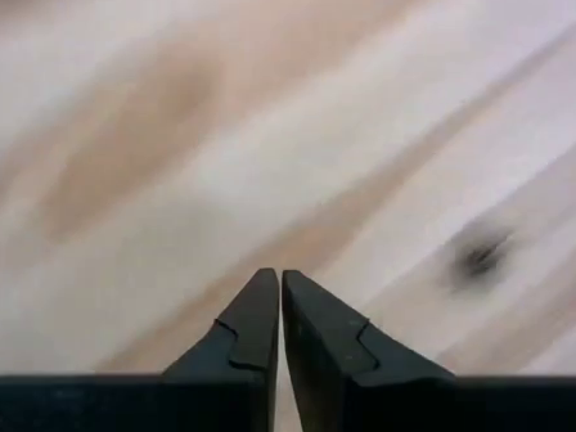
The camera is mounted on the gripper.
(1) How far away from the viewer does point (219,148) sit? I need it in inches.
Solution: 5.9in.
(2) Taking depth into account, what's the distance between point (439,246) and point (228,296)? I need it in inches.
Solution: 3.6in.
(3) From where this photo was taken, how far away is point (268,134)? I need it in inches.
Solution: 6.1in.
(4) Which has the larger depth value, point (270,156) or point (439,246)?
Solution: Point (439,246).
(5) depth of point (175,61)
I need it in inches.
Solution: 5.6in.
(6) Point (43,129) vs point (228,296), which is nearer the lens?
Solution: Point (43,129).
